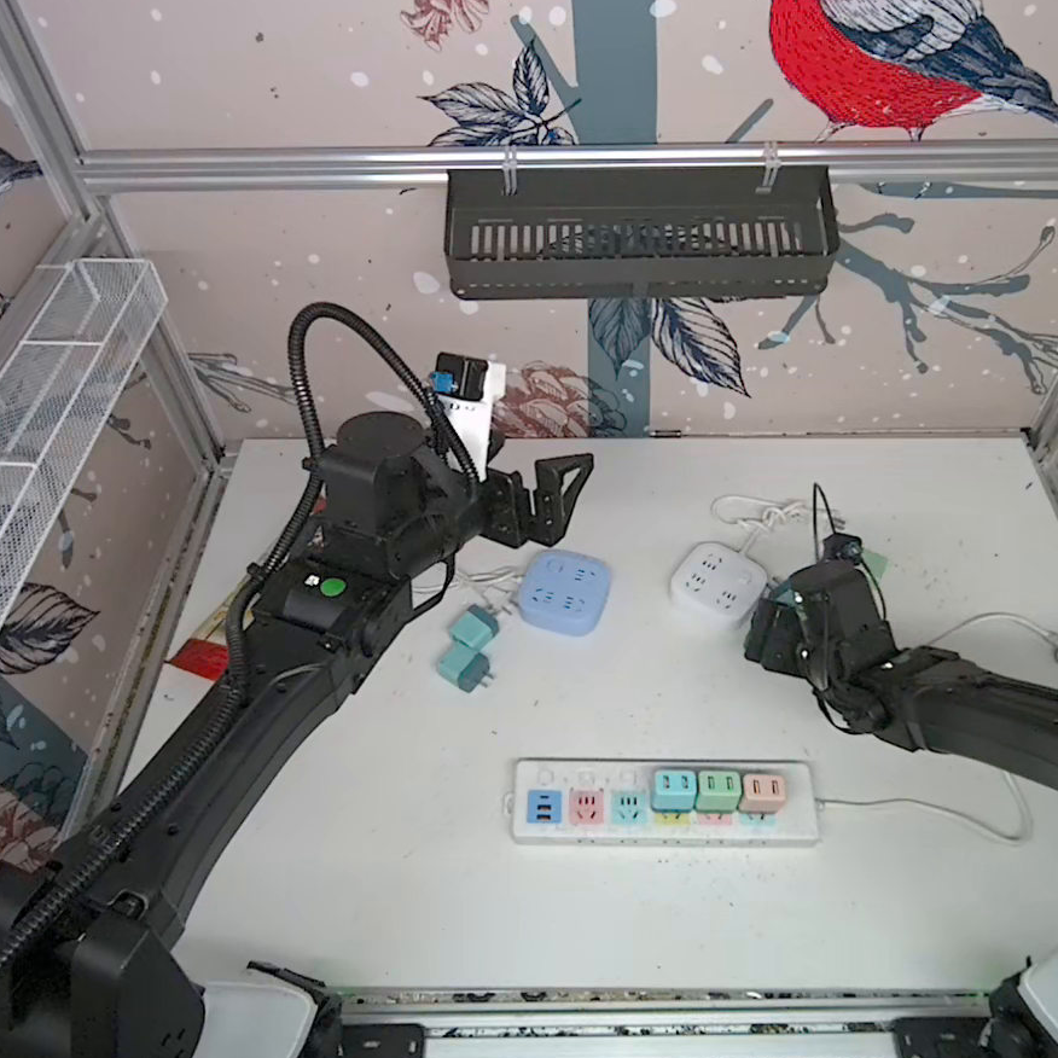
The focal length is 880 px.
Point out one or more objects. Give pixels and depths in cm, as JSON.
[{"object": "white multicolour power strip", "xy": [611, 802], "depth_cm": 87.5}, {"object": "pink USB charger plug", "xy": [763, 794], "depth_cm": 83.3}, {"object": "green charger plug", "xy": [718, 790], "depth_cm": 83.4}, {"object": "blue square power socket", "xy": [568, 592], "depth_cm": 104.2}, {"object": "white square power socket", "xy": [727, 582], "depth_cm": 104.4}]
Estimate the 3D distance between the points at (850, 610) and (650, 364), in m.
0.556
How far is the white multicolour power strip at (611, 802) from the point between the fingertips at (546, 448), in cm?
36.9
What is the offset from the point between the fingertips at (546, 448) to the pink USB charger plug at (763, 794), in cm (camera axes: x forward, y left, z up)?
7.9, -20.3, -32.2
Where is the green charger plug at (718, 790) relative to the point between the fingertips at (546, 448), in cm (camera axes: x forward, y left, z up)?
8.0, -16.0, -31.8
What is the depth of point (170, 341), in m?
1.128
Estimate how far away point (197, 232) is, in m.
1.032
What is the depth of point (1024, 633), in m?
1.022
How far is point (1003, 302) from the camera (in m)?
1.104
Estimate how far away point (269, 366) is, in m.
1.183
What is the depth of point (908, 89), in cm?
91.3
